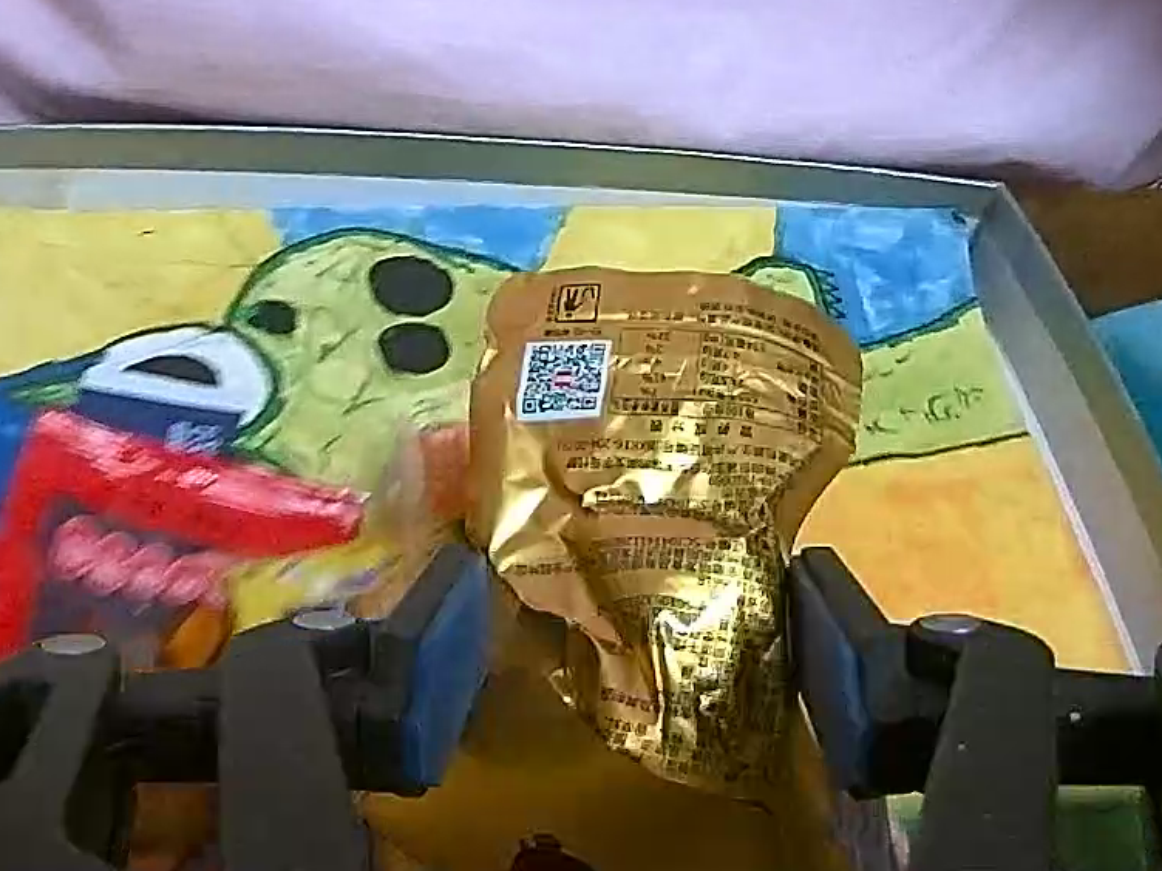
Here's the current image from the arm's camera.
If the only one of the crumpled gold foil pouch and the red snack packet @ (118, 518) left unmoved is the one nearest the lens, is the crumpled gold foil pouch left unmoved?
Yes.
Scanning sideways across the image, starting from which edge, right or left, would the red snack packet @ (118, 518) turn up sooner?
Left.
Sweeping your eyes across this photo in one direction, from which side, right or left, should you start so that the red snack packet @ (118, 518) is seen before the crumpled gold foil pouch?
Left.
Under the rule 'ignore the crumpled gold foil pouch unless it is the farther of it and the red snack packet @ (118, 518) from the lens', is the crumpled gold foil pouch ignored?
Yes.
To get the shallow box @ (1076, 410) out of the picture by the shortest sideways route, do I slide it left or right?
Right.
